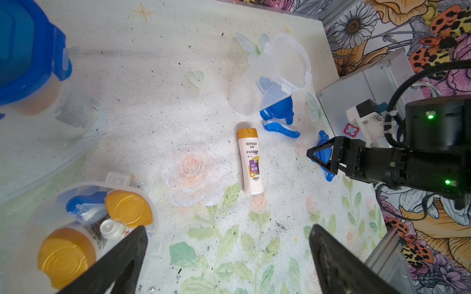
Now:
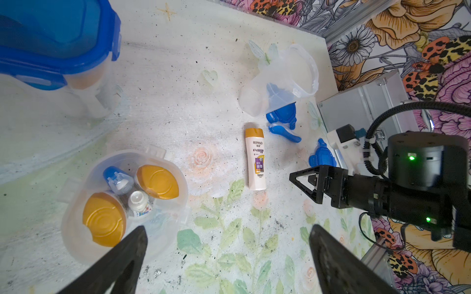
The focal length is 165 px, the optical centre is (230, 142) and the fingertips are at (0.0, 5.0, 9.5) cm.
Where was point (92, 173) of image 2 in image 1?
[52, 207]
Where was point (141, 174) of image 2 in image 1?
[106, 204]
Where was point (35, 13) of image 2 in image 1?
out of view
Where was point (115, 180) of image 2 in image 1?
[78, 213]
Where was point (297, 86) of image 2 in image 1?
[286, 82]
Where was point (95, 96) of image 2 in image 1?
[56, 118]
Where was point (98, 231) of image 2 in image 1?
[58, 275]
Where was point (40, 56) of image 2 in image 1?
out of view
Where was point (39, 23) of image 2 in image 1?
out of view
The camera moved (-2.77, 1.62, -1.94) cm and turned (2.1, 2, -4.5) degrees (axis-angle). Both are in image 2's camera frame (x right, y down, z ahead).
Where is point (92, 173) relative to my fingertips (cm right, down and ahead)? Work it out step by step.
Match in image 1: (52, 207)
Lens distortion: small
Without the rotation = (52, 207) rotated by (-2.1, -2, 4.5) degrees = (31, 202)
Disparity in x = 31 − 92 = -61 px
Pixels from centre = 31 − 230 = -199 px
Depth = (focal length × move right − pixels from centre × move ahead) / disparity = (165 × (-2.77) − (-199) × (-1.94)) / (-61) = (-457.05 − 386.06) / (-61) = -843.11 / (-61) = 13.8 cm
Right of the camera ≈ -11.6 cm
Down from the camera ≈ 2.4 cm
From the fingertips = (right, down, depth) − fingertips = (-11.6, 2.4, 13.8) − (0.0, 5.0, 9.5) = (-11.6, -2.6, 4.3) cm
Between the fingers? no
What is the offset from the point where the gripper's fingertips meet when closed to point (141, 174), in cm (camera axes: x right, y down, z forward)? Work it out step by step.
Match in image 1: (106, 204)
Lens distortion: small
Without the rotation = (106, 204) rotated by (-2.1, -2, 4.5) degrees = (90, 202)
Disparity in x = 90 − 141 = -51 px
Pixels from centre = 90 − 230 = -140 px
Depth = (focal length × move right − pixels from centre × move ahead) / disparity = (165 × (-2.77) − (-140) × (-1.94)) / (-51) = (-457.05 − 271.6) / (-51) = -728.65 / (-51) = 14.3 cm
Right of the camera ≈ -7.7 cm
Down from the camera ≈ 2.6 cm
From the fingertips = (right, down, depth) − fingertips = (-7.7, 2.6, 14.3) − (0.0, 5.0, 9.5) = (-7.7, -2.4, 4.8) cm
Between the fingers? no
